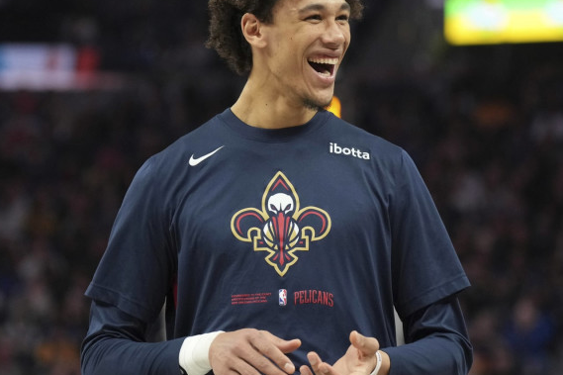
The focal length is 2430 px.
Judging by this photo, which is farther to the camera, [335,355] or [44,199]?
[44,199]

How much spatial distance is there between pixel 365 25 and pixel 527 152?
1107 centimetres

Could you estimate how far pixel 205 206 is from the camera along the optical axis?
650cm

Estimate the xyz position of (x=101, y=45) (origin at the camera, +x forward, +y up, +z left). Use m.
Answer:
(44.59, 2.62, 3.31)

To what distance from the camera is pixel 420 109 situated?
3849 cm

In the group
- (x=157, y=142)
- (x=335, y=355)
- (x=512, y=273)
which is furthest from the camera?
(x=157, y=142)

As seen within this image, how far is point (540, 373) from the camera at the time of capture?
27.6 meters

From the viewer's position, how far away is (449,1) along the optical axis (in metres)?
41.8

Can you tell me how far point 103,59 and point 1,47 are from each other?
6.15ft

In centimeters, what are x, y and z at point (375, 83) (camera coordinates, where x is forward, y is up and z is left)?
(4084, 175, -158)

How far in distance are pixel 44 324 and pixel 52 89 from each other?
36.8ft

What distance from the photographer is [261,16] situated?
22.2ft

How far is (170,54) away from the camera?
44263 millimetres

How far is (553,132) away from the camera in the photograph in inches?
1400

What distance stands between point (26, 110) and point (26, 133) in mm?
1377

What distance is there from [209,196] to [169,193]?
172mm

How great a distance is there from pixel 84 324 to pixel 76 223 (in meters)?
3.97

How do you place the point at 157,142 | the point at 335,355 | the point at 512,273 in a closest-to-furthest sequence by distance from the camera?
the point at 335,355 < the point at 512,273 < the point at 157,142

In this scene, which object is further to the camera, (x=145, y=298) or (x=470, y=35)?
(x=470, y=35)

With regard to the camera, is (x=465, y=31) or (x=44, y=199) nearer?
(x=44, y=199)

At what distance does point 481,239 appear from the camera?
31.7 meters

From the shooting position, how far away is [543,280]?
30436 mm

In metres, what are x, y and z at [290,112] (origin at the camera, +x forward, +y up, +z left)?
(6.78, 0.21, -0.02)
